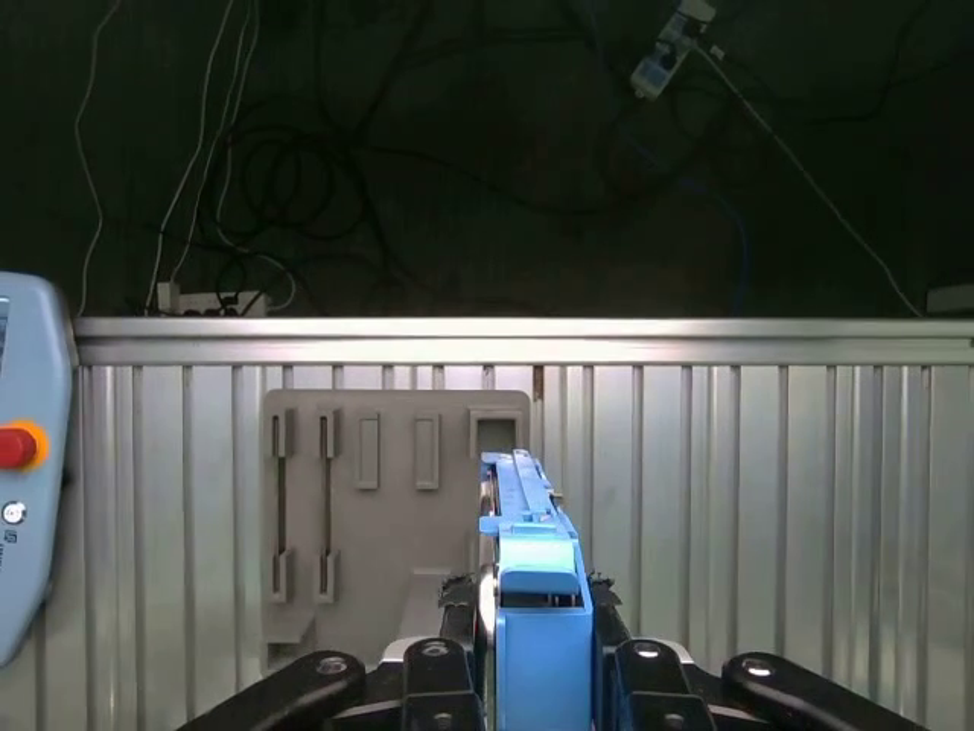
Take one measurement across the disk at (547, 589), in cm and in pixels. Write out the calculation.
True size ≈ 2.6 cm
Edges: (480, 592), (591, 588)
Apparent size = √((591 − 480)² + (592 − 588)²) = 111 px
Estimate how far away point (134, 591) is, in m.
0.47
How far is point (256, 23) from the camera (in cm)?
129.3
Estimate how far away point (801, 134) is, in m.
1.30
